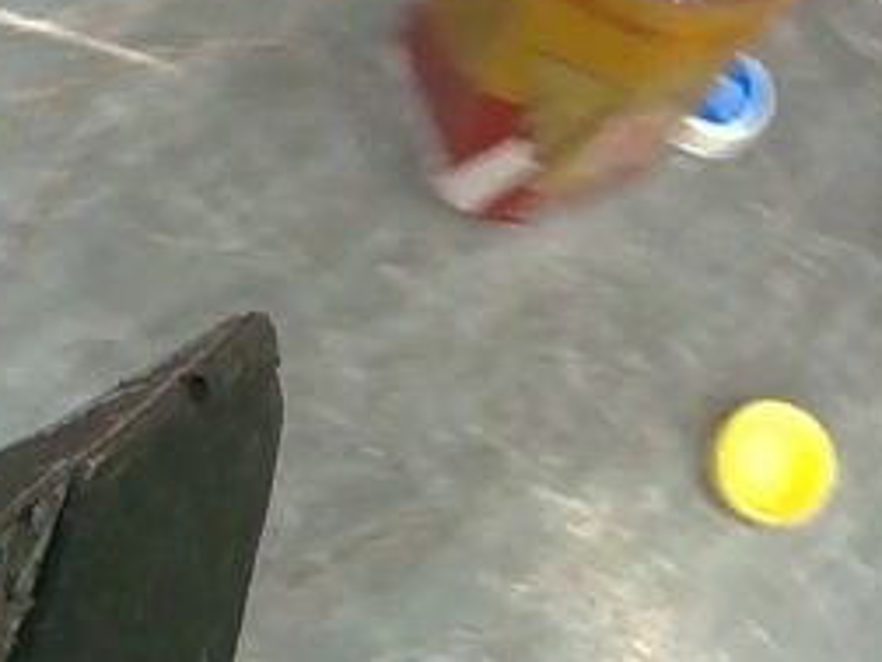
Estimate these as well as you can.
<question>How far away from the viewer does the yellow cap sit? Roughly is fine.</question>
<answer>360 millimeters</answer>
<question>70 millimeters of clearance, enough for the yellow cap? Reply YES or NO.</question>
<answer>YES</answer>
